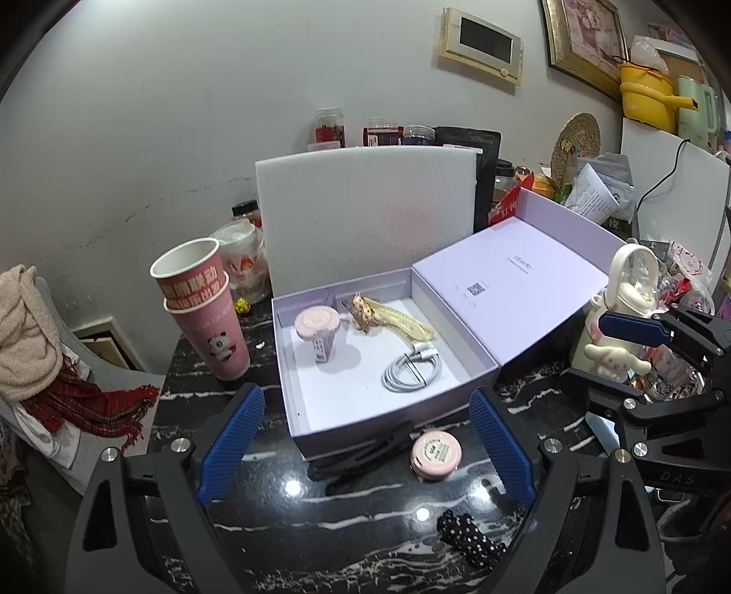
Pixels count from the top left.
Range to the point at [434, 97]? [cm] 48.0 cm
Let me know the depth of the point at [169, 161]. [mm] 447 mm
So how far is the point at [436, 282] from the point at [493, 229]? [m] 0.155 m
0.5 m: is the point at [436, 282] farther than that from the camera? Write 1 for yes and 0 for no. 0
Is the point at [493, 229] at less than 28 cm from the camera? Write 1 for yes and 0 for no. 0
